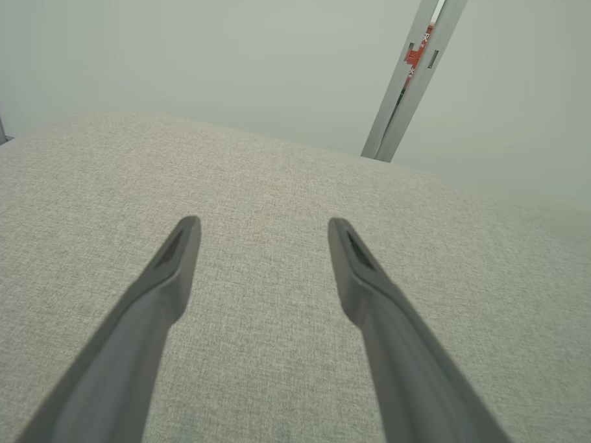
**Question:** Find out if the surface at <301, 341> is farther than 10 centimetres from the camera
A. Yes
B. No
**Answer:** A

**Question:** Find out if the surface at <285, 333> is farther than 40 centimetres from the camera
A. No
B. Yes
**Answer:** A

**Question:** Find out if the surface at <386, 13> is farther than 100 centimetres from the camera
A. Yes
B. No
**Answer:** B

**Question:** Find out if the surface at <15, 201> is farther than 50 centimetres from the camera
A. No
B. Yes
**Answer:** A

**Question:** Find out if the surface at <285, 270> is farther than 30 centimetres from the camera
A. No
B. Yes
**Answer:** A

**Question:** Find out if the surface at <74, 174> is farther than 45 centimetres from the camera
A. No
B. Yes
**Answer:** A

